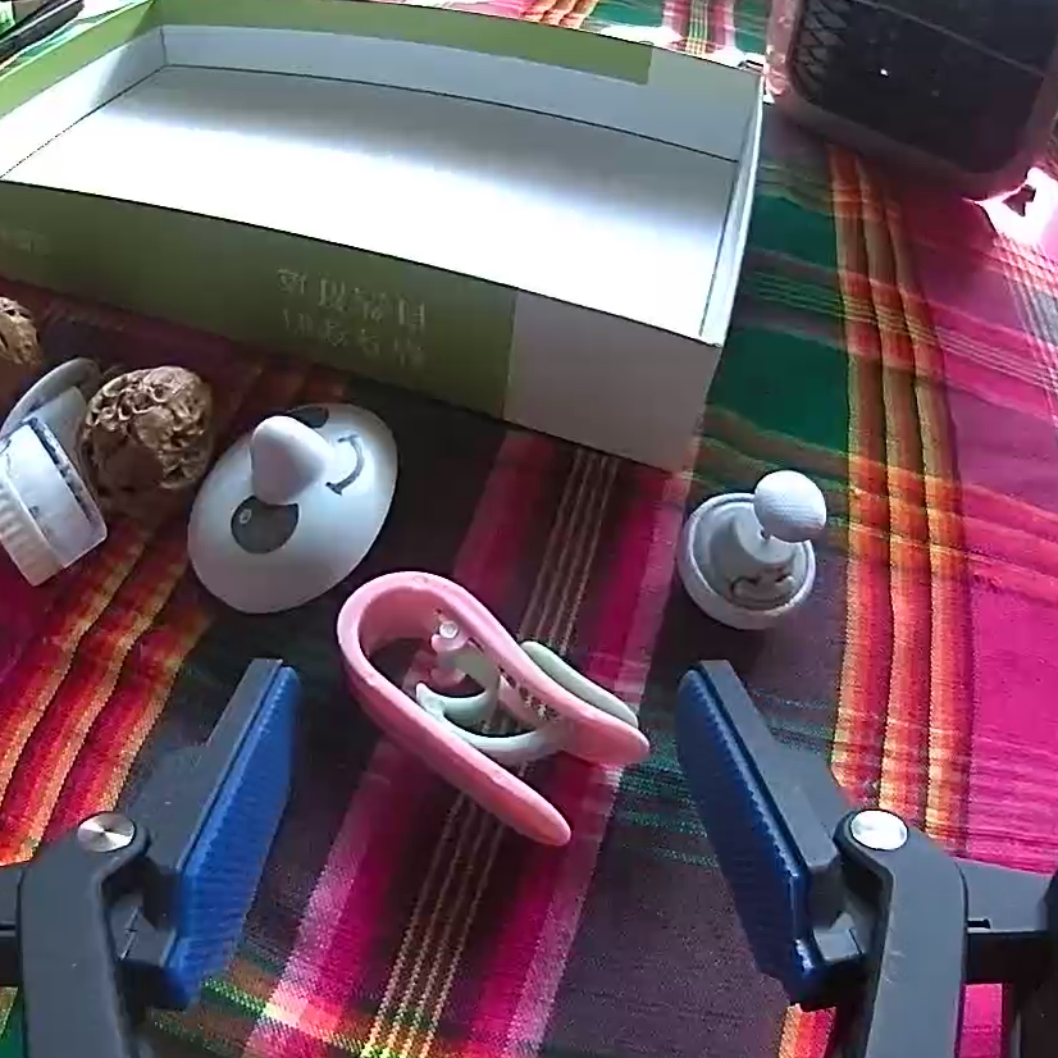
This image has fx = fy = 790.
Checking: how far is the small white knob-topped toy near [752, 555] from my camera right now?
around 5 in
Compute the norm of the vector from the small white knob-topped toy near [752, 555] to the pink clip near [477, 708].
around 2 in
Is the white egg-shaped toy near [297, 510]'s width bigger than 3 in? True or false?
false
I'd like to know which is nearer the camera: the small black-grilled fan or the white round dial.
the white round dial
